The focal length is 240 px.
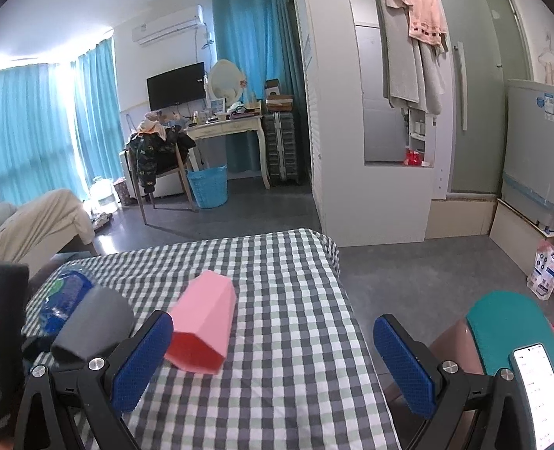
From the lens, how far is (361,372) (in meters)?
0.172

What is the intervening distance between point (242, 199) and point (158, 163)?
0.798m

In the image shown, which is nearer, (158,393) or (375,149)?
(158,393)

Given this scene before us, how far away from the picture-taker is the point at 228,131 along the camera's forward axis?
207.1 cm

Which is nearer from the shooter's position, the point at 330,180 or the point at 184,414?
the point at 184,414

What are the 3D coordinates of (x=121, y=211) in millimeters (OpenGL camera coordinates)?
(-1722, 177, -2279)

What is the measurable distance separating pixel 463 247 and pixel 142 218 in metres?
2.551

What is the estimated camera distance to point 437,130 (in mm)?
958

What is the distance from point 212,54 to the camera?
2.071 metres

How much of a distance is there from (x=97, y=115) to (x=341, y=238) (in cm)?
348.5

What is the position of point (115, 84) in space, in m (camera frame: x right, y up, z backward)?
(-2.104, 1.918, -2.252)

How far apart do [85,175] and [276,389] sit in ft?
13.092

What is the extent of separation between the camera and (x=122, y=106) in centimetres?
235.4

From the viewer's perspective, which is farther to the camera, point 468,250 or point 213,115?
point 213,115

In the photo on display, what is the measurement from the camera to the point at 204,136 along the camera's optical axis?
208.6cm

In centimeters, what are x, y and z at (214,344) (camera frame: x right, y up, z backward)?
(-5.0, -9.3, -16.9)

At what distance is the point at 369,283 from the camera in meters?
0.999

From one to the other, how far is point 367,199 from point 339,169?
0.689 feet

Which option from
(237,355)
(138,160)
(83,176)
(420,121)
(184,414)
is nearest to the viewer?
(184,414)

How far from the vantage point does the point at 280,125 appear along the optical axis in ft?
6.657

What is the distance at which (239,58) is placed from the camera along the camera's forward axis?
2099 millimetres

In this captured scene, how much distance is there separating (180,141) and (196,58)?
1.220m

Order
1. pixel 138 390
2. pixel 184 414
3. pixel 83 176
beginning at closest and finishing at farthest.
pixel 138 390, pixel 184 414, pixel 83 176
